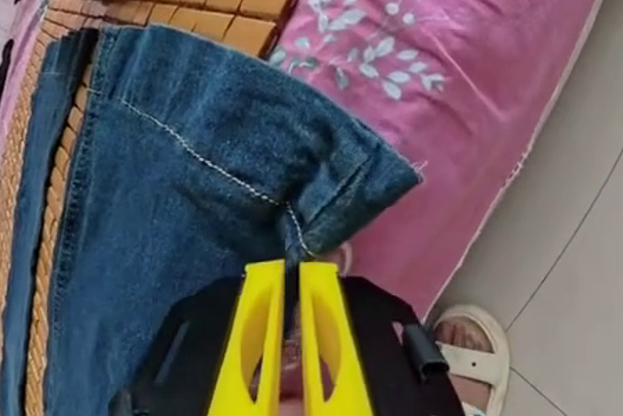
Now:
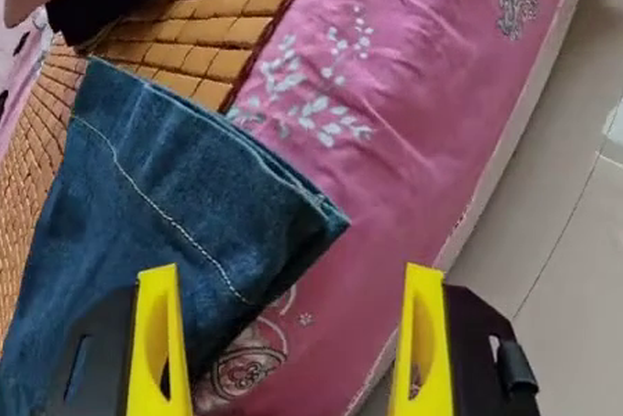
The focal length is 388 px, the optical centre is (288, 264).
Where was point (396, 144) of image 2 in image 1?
[471, 96]
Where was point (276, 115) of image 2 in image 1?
[331, 61]
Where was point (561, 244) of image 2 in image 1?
[606, 190]
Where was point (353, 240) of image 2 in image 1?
[414, 203]
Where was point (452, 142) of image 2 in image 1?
[524, 93]
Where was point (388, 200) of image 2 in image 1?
[457, 158]
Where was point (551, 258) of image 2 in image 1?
[596, 204]
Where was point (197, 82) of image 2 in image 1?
[228, 20]
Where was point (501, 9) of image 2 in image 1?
out of view
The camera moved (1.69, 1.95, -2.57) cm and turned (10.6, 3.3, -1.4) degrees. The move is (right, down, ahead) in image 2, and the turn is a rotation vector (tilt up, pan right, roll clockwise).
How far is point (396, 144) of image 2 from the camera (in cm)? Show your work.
In image 1: (471, 96)
Lens distortion: too large to triangulate
Depth by eye ≈ 19.7 cm
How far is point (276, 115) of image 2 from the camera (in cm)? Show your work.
In image 1: (331, 61)
Lens distortion: too large to triangulate
Depth by eye ≈ 18.7 cm
